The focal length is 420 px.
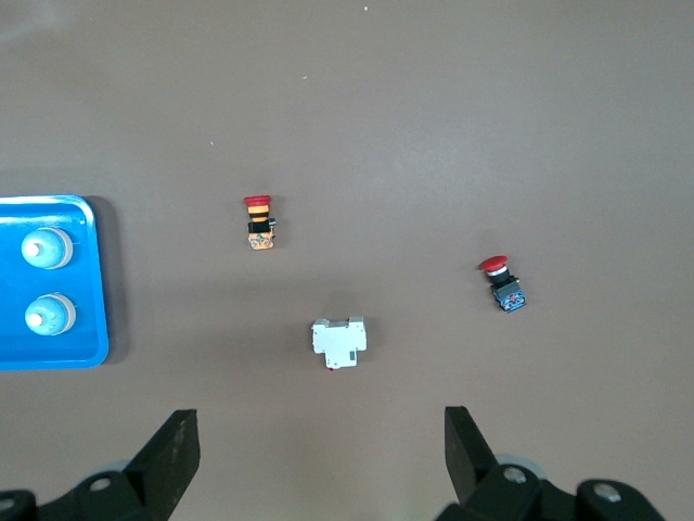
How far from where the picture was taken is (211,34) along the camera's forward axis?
1.980 feet

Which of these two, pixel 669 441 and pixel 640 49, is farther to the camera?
pixel 669 441

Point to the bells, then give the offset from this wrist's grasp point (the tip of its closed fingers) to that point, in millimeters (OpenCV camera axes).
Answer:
[47,249], offset (-434, -79, 448)

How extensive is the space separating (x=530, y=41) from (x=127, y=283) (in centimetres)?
69.8

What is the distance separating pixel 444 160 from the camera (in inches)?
24.07

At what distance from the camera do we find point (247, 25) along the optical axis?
0.600 metres

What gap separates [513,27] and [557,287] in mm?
379

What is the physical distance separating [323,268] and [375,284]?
8.3 cm

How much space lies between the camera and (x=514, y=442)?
658mm

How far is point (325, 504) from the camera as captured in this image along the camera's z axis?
68.3 cm

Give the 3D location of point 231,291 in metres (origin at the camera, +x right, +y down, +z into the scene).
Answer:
(-0.182, 0.045, 0.648)

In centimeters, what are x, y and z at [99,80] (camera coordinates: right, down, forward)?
(-37.1, -26.9, 61.7)

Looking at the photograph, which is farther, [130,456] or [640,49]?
[130,456]

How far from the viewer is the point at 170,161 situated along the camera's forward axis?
628mm

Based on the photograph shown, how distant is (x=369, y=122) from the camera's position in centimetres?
60.9

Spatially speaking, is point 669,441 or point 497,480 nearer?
point 497,480

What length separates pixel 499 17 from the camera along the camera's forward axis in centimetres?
58.5

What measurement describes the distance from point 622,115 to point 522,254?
0.240 metres
